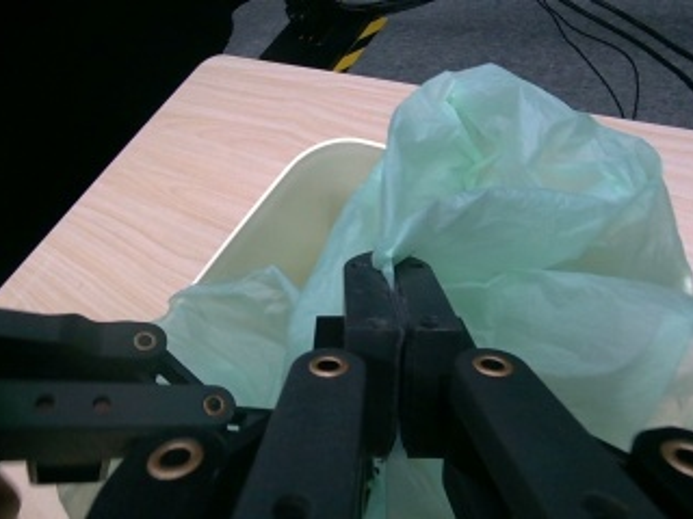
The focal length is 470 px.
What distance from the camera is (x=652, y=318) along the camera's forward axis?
0.360 feet

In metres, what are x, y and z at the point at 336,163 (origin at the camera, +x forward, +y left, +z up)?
(0.214, 0.004, 0.044)

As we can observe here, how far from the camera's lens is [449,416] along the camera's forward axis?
76 mm

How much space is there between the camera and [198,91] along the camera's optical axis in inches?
20.33

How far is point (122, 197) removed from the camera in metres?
0.458

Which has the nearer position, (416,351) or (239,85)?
(416,351)

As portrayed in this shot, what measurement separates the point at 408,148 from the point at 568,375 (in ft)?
0.223

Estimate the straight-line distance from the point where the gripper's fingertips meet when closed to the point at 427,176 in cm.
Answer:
3.5

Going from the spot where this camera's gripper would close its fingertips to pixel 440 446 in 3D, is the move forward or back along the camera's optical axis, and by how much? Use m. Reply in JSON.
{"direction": "back", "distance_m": 0.034}

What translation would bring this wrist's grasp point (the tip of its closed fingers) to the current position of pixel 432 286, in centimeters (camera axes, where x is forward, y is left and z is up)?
(-2.1, -0.9, 0.1)

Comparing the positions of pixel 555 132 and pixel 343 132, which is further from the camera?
pixel 343 132

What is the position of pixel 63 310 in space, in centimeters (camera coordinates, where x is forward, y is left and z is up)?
(40.0, 24.3, -4.4)

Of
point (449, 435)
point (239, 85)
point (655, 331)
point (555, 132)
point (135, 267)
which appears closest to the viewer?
point (449, 435)

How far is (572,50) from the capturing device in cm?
126.2

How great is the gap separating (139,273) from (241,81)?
238mm

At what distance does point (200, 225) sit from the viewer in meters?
0.408

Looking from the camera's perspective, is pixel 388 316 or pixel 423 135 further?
pixel 423 135

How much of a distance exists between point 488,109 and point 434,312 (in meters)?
0.079

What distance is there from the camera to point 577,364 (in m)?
0.111

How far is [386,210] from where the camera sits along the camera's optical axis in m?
0.117

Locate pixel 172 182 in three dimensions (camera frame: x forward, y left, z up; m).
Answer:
(0.448, 0.167, 0.074)

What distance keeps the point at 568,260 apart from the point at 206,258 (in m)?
0.310

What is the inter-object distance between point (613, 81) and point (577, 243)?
1291 millimetres

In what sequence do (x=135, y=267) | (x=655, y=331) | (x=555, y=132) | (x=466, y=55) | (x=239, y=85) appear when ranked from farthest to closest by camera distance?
(x=466, y=55) → (x=239, y=85) → (x=135, y=267) → (x=555, y=132) → (x=655, y=331)

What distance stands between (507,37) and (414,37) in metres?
0.279

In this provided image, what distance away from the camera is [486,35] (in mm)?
1382

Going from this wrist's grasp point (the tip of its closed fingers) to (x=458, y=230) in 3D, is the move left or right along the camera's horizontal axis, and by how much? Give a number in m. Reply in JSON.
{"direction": "right", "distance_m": 0.019}
